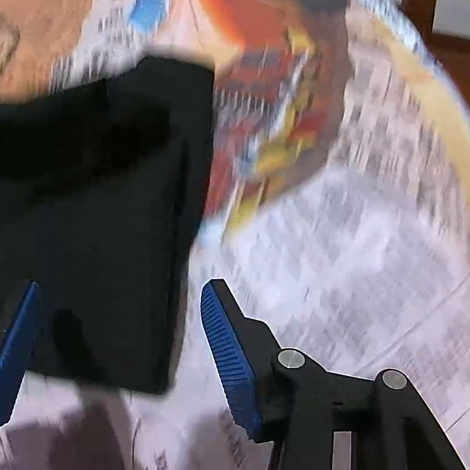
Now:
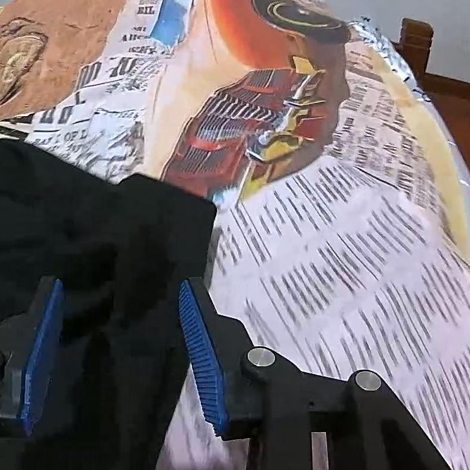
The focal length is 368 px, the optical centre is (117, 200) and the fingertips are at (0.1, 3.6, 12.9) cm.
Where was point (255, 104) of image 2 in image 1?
[246, 97]
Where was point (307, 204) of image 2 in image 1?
[309, 234]
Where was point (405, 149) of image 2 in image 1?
[424, 144]
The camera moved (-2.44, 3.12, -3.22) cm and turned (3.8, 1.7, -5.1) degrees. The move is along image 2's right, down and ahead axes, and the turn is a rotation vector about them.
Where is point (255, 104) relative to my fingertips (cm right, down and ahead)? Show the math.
Match in image 1: (246, 97)
Lens distortion: too large to triangulate
Estimated depth ~ 29.6 cm
Right of the camera ~ 12.0 cm
Down from the camera ~ -8.4 cm
Offset = (right, down, depth) - fingertips = (12.0, -8.4, 29.6) - (0.1, 3.6, 12.9) = (11.9, -12.0, 16.7) cm
Between the fingers? no
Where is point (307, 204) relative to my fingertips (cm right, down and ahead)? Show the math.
Match in image 1: (309, 234)
Lens distortion: large, but it has little effect on this depth
With the camera's turn undone = (309, 234) rotated by (-3.8, -1.7, 5.1) degrees = (292, 275)
Shift in y = 275 - 204 = 71 px
Pixels from centre = 275 - 200 = 75 px
Depth = (focal length * move down - pixels from centre * move ahead) / shift = (368 * 3.12 - 75 * (-3.22)) / 71 = (1148.16 - (-241.5)) / 71 = 1389.66 / 71 = 19.6 cm
Right of the camera ~ 11.2 cm
Down from the camera ~ 0.2 cm
Offset = (right, down, depth) - fingertips = (11.2, 0.2, 19.6) - (0.1, 3.6, 12.9) = (11.1, -3.4, 6.7) cm
Between the fingers? no
